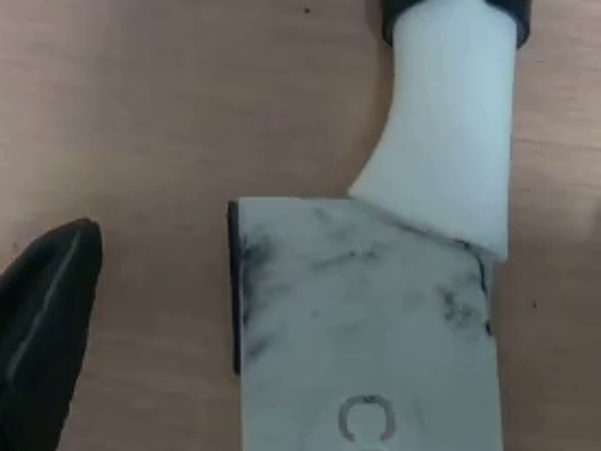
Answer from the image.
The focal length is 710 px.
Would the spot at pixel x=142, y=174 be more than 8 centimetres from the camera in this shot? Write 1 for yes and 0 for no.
1
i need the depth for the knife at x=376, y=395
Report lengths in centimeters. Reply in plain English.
Roughly 11.6 centimetres.
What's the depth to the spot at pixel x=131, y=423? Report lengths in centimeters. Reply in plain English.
Depth: 13.1 centimetres.
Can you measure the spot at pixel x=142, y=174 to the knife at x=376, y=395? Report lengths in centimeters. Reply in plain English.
About 6.3 centimetres apart.
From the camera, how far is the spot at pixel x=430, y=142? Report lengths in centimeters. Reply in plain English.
That's 12.9 centimetres.
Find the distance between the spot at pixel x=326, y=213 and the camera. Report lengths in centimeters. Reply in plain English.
Approximately 12.4 centimetres.
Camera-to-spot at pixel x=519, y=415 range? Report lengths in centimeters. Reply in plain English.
12.9 centimetres from the camera.
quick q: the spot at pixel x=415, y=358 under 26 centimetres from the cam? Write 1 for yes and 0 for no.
1
